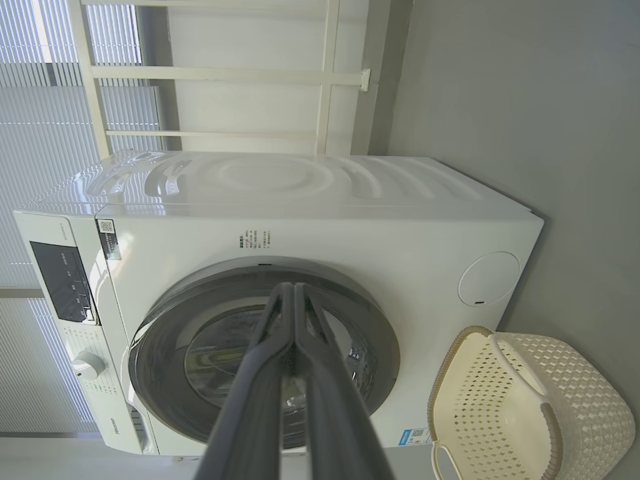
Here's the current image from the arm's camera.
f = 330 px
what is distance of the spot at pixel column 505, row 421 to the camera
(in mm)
608
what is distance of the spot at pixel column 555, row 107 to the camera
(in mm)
523
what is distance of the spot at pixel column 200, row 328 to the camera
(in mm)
496
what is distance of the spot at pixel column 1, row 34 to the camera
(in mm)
1005
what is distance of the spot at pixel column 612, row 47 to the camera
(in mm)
430
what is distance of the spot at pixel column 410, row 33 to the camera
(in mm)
967
